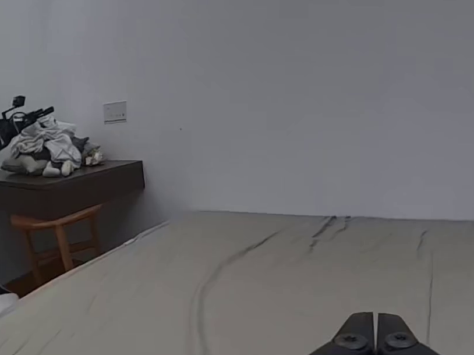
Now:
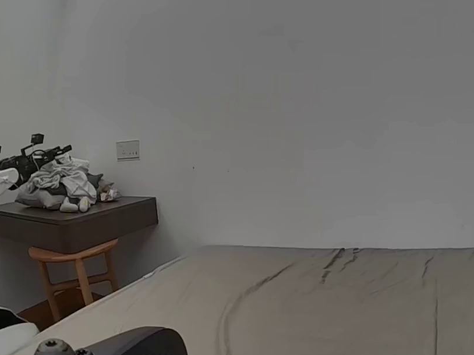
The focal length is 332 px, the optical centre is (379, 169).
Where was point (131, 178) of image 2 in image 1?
[117, 141]
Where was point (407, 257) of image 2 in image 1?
[402, 227]
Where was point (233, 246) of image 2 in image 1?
[221, 212]
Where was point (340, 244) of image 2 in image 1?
[332, 212]
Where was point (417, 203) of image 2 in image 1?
[414, 171]
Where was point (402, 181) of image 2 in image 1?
[399, 146]
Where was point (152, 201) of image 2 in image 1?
[138, 164]
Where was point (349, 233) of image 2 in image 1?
[341, 199]
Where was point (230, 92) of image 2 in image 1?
[221, 49]
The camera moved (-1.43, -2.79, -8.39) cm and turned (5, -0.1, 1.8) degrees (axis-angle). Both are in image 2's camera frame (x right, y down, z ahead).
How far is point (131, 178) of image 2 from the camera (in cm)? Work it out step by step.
Match in image 1: (117, 141)
Lens distortion: too large to triangulate
Estimated depth ≈ 141.8 cm
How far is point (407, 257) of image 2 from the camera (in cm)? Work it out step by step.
Match in image 1: (402, 227)
Lens distortion: small
Without the rotation = (402, 227) rotated by (-5, 0.1, -1.8) degrees = (405, 257)
Shift in x = 405 - 407 = -2 px, too small to triangulate
Estimated depth ≈ 128.0 cm
